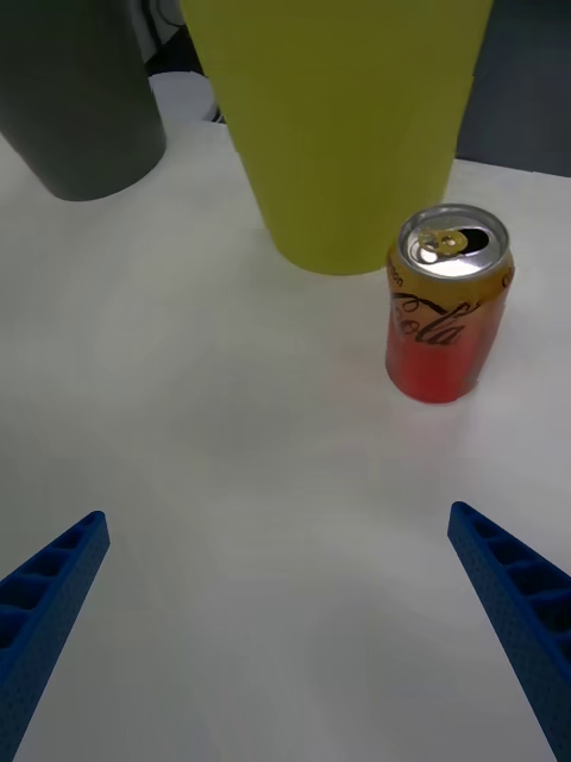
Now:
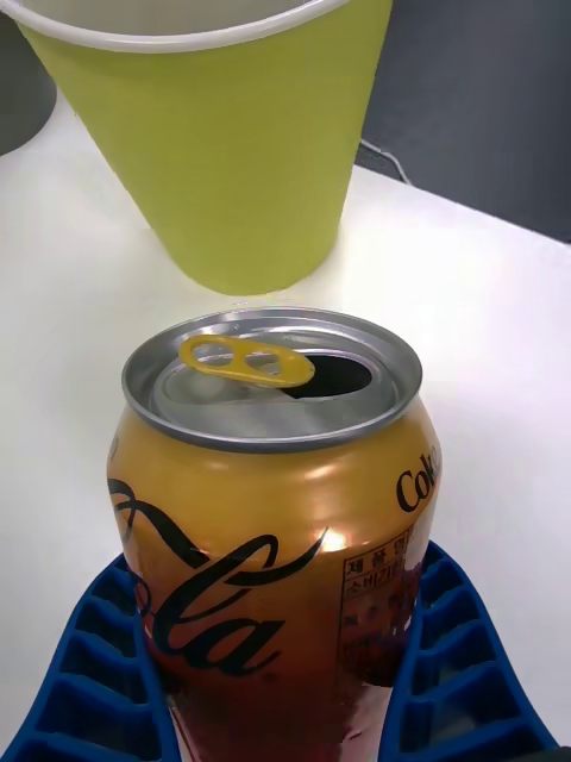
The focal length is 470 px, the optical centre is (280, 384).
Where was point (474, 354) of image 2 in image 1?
out of view
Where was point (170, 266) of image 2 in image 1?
[277, 255]
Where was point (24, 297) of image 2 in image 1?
[139, 293]
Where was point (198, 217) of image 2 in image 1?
[320, 168]
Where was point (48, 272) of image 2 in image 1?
[160, 271]
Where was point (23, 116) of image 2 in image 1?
[140, 152]
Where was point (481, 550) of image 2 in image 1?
out of view
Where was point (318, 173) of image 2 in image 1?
[440, 107]
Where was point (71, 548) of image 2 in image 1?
[190, 514]
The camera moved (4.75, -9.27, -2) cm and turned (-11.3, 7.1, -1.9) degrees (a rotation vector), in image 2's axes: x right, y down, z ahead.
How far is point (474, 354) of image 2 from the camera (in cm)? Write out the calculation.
In image 1: out of view, so can't triangulate
Depth ≈ 35.4 cm
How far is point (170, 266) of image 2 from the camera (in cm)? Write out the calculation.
In image 1: (277, 255)
Lens distortion: small
Corrected for the turn = (277, 255) rotated by (11.3, -7.1, 1.9) degrees = (222, 145)
Parallax in y = 145 − 266 = -121 px
Pixels from centre = 145 − 384 = -239 px
Depth = (focal length × move down − pixels from centre × move ahead) / parallax = (470 × (-9.27) − (-239) × (-2)) / (-121) = (-4356.9 − 478) / (-121) = -4834.9 / (-121) = 40.0 cm
